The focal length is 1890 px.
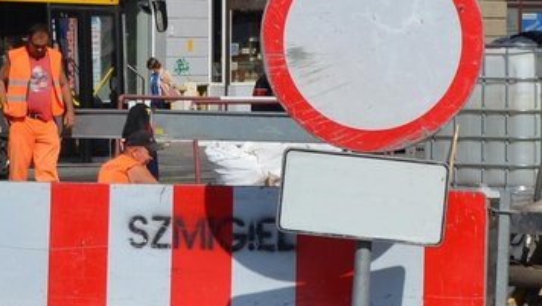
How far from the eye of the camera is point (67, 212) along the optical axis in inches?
330

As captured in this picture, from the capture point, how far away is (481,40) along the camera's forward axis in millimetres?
7529

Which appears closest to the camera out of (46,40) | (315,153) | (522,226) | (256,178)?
(315,153)

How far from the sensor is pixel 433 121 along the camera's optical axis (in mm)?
7513

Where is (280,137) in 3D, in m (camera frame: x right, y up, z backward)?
(0.11, 0.16, -20.22)

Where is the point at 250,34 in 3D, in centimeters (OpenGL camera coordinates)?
(-42, 244, -3900)

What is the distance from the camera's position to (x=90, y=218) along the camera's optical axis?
837cm

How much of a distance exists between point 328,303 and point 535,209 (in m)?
2.01

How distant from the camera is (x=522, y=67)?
755 inches

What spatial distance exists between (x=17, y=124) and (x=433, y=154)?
5650 mm

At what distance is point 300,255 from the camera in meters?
8.19

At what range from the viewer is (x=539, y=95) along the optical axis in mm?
19283

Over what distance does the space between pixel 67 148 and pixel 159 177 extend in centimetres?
301

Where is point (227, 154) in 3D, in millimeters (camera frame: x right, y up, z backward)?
(-470, -17, -20510)

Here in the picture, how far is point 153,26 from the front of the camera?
118ft

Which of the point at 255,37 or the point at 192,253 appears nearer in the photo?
the point at 192,253

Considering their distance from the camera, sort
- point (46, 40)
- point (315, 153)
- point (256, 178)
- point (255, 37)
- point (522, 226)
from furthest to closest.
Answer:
point (255, 37) → point (256, 178) → point (46, 40) → point (522, 226) → point (315, 153)

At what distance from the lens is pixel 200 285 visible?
8.27m

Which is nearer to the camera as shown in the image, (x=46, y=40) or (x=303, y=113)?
(x=303, y=113)

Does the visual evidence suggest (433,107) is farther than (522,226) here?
No

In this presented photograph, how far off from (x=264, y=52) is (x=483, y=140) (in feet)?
39.4

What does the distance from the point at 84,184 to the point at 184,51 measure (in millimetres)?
29525

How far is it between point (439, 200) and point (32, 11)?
21.3m
